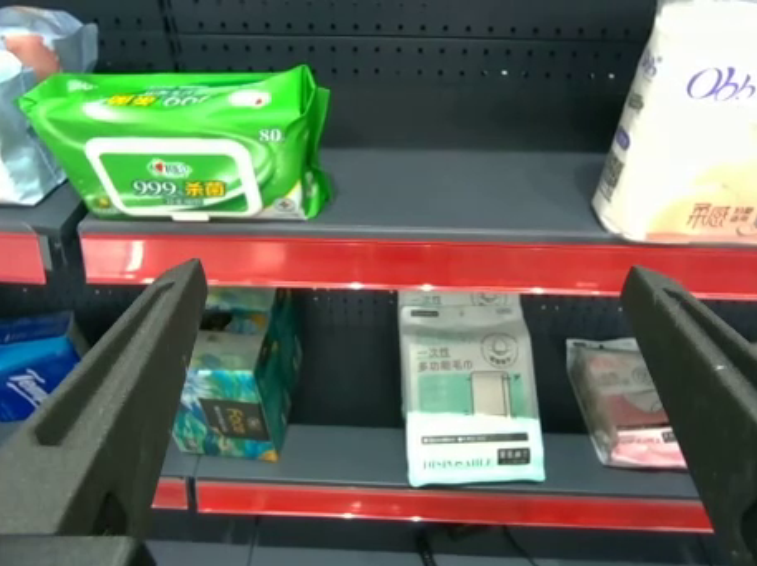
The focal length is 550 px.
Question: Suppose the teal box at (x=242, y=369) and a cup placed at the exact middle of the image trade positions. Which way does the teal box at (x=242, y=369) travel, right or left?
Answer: right

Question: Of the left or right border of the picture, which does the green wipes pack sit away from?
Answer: right

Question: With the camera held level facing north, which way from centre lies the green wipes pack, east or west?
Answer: west

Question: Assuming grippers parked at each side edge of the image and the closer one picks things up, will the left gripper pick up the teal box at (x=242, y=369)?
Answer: yes

